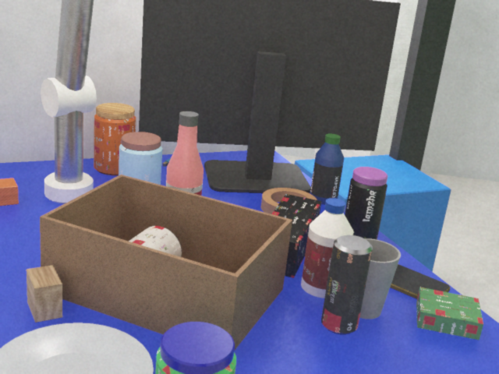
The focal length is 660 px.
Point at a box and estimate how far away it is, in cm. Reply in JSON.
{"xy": [449, 313], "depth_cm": 95.9}
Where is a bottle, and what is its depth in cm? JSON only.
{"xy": [323, 246], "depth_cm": 99.0}
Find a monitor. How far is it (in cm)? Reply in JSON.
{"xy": [266, 79], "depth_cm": 134.6}
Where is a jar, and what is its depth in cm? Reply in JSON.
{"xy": [111, 134], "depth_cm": 135.5}
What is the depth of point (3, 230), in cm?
112.2
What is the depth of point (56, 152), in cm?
122.9
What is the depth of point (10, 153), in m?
1.406
